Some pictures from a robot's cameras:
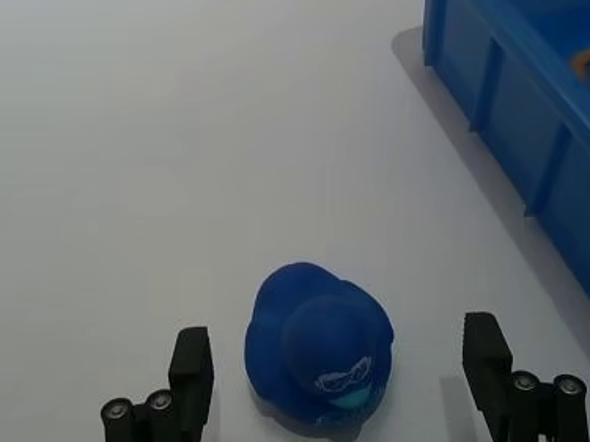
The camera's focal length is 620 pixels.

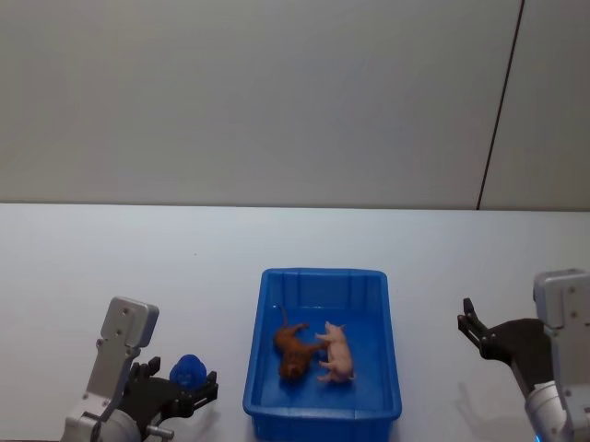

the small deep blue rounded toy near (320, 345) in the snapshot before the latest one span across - 4.5 cm
